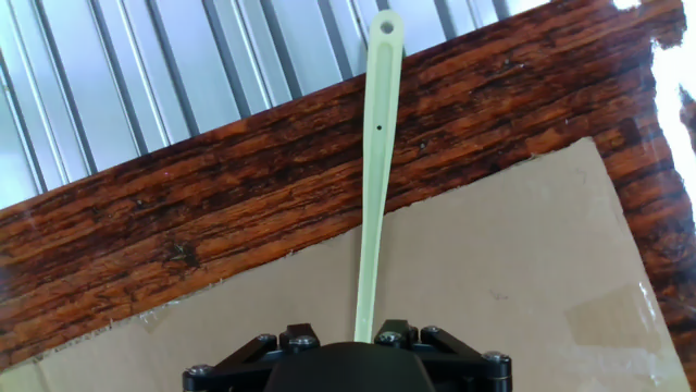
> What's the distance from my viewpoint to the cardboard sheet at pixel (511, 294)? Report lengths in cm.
33.4 cm from the camera.
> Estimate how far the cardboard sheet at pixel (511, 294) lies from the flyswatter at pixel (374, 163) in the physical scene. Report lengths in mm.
That's roughly 128 mm.
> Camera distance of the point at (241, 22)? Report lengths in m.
It's about 0.335 m away.
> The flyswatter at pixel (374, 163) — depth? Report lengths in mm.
I'd say 325 mm.
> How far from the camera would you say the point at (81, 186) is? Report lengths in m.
Estimated at 0.339 m.
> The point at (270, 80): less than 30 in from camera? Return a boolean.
true
